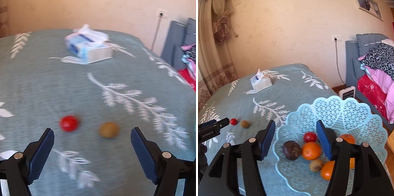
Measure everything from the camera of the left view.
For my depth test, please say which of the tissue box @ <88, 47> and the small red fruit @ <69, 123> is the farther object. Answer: the tissue box
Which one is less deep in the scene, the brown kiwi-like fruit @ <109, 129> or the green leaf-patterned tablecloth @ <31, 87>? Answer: the brown kiwi-like fruit
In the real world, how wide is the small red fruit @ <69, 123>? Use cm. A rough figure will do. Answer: 3 cm
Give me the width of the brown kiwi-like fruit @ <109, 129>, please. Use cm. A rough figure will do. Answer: 3 cm
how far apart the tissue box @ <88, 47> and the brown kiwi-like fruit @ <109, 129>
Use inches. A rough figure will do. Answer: 9 in
